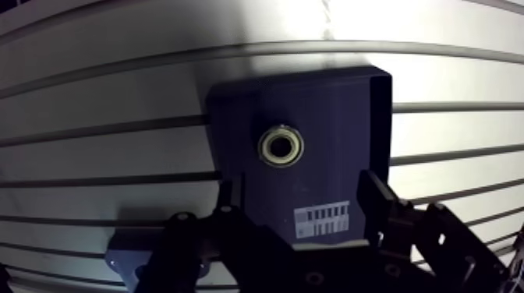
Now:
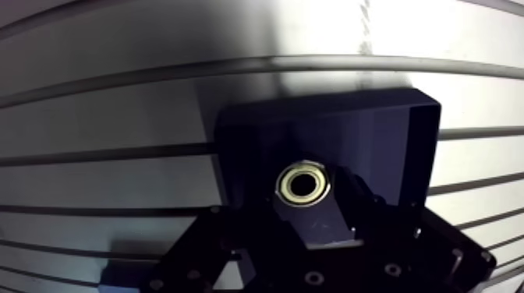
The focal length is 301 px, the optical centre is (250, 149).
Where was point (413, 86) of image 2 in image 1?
[372, 64]
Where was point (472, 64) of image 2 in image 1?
[430, 46]
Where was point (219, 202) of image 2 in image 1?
[212, 166]
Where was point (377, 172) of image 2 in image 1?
[346, 140]
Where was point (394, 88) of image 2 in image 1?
[355, 66]
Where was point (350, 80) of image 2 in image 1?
[317, 61]
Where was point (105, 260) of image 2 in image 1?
[112, 229]
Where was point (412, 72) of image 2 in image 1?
[371, 53]
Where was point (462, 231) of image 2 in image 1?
[439, 204]
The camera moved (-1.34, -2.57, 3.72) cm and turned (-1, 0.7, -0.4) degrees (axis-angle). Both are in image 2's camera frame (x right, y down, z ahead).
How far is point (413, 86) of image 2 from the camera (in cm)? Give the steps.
In image 1: (372, 64)
Lens distortion: too large to triangulate
Estimated depth ≈ 16.6 cm
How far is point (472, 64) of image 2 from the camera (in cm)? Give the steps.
In image 1: (430, 46)
Lens distortion: too large to triangulate
Estimated depth ≈ 16.2 cm
